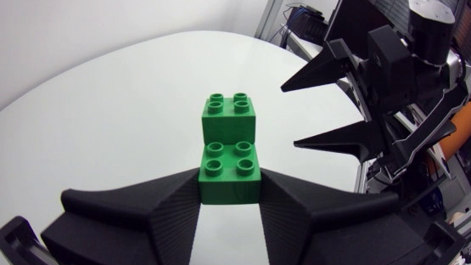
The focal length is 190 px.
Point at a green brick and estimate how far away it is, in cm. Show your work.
Position in the image: (229, 118)
Opposite edges: (202, 118), (255, 118)
Apparent size = 255 − 202 = 53 px
Physical size ≈ 3.1 cm
Depth = focal length × physical size ÷ apparent size = 190 × 3.1 ÷ 53 = 11.1 cm
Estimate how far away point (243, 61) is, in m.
0.719
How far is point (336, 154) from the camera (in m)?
0.502
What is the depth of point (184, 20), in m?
0.766
